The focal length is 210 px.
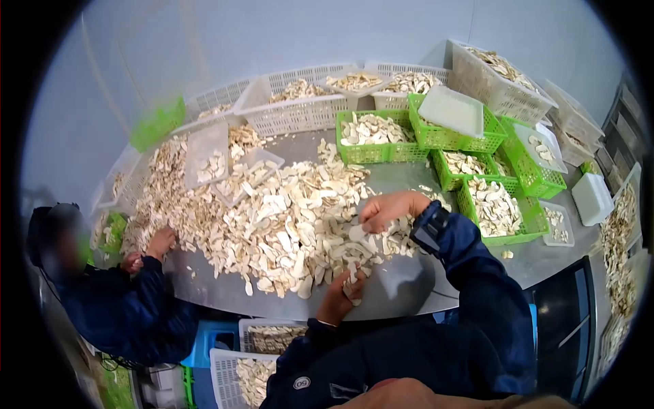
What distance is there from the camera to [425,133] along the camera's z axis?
591 mm

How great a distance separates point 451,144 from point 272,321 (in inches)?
44.58

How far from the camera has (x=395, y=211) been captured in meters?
0.411

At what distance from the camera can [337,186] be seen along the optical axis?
0.602 metres

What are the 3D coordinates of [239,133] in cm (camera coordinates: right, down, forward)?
(-42.5, -29.3, 79.0)

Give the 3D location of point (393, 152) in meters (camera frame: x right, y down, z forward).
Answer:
(0.194, -0.174, 0.705)

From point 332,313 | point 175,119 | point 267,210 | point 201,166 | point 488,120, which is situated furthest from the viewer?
point 175,119

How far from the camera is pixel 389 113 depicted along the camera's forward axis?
78.6 centimetres

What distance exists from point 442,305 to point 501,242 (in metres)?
0.284

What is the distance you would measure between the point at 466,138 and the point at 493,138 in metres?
0.109

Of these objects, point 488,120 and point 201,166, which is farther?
point 201,166

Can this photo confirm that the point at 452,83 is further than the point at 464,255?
Yes

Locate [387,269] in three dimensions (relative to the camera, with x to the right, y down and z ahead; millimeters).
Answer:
(135, 184, 537)

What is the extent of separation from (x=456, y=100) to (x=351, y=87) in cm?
40.1

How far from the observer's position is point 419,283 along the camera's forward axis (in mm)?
506

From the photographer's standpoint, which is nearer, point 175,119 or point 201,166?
point 201,166

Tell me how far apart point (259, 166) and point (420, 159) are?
608mm

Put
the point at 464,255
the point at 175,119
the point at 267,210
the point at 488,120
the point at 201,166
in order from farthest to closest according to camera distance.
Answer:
1. the point at 175,119
2. the point at 201,166
3. the point at 488,120
4. the point at 267,210
5. the point at 464,255

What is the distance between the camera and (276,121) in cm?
84.6

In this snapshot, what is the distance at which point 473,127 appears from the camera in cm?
52.7

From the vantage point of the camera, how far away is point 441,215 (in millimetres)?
394

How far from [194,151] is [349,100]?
688 millimetres

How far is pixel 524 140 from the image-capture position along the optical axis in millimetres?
474
